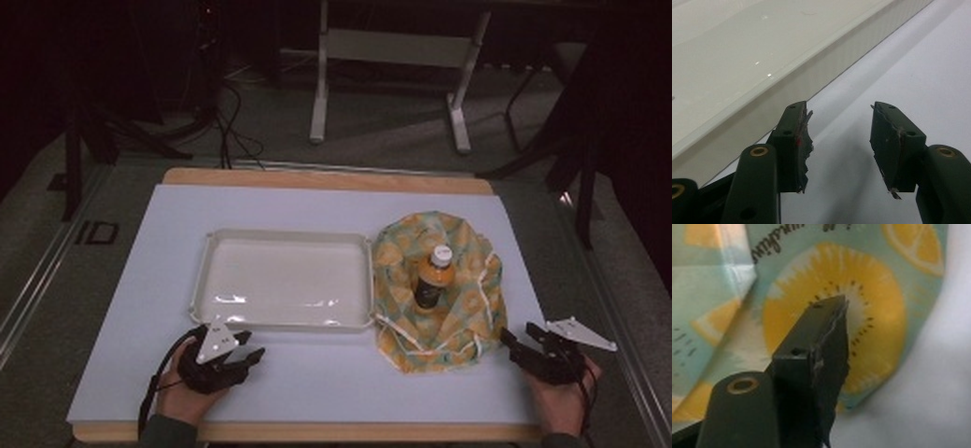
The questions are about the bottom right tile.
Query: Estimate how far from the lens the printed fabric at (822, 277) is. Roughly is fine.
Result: The printed fabric at (822, 277) sits about 0.11 m away.
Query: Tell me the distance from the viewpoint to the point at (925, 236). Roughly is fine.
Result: Close to 0.12 m.
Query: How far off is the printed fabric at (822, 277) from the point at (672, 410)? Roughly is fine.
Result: About 0.05 m, straight-line.
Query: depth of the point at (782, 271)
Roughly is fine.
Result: Close to 0.10 m.
